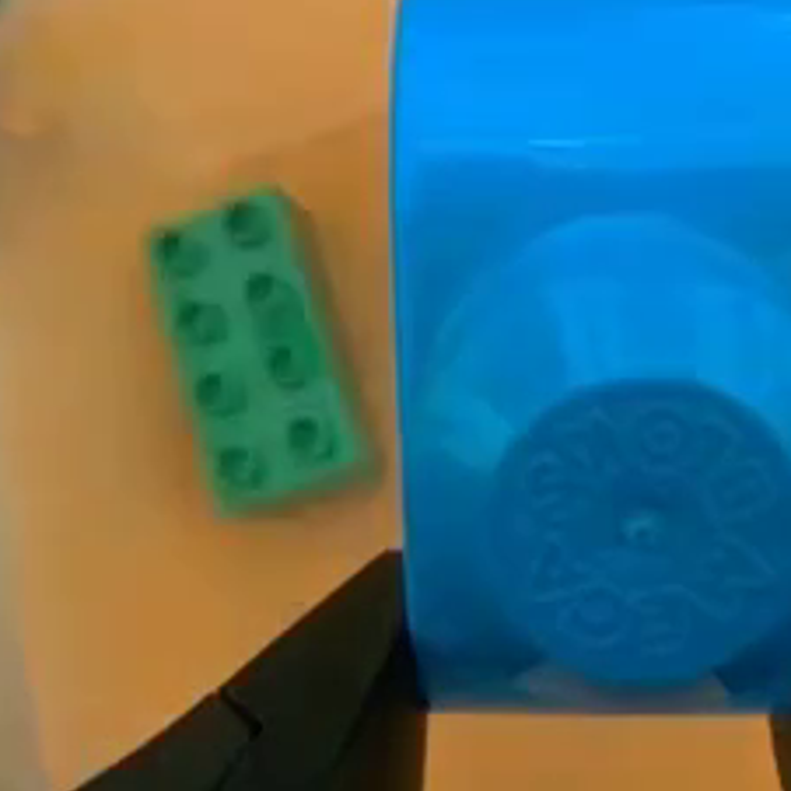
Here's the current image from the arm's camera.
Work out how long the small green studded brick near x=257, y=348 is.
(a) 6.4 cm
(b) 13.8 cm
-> (a) 6.4 cm
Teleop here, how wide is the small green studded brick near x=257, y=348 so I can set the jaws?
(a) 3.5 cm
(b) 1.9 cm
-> (a) 3.5 cm
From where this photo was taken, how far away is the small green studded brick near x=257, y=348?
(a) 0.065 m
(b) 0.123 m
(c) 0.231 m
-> (c) 0.231 m
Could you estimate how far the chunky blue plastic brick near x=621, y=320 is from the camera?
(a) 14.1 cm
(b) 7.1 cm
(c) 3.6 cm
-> (b) 7.1 cm
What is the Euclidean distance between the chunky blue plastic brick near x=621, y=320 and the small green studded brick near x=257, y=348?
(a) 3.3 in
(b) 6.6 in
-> (b) 6.6 in
